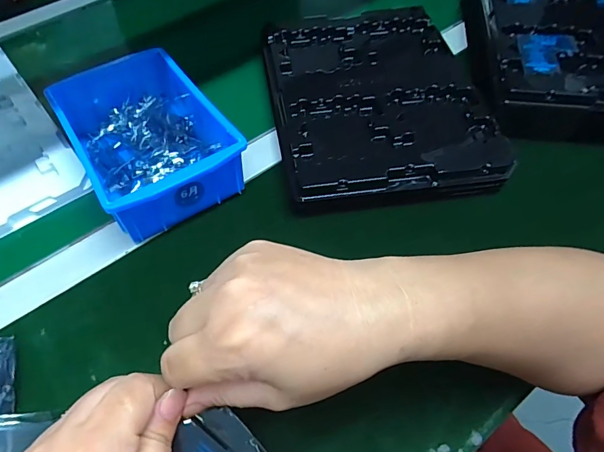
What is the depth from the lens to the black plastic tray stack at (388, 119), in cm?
44.3
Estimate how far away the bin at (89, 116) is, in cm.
39.9
